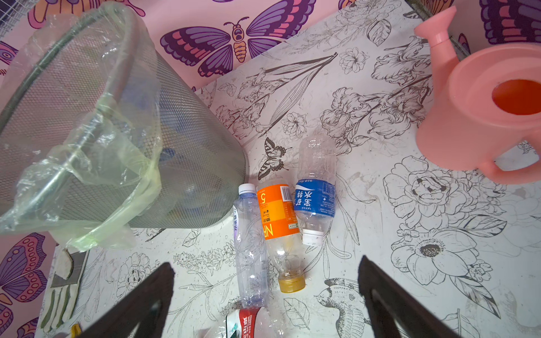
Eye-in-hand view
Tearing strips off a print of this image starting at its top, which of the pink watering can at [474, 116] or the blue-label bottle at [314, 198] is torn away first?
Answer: the pink watering can
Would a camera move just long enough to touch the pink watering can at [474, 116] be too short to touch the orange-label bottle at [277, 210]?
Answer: yes
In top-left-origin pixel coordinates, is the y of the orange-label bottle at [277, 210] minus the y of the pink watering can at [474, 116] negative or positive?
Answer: positive
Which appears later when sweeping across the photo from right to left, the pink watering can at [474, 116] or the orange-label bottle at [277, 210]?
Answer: the orange-label bottle
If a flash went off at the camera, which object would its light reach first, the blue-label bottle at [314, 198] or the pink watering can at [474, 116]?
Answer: the pink watering can
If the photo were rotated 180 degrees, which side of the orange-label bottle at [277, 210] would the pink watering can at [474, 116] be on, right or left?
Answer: left
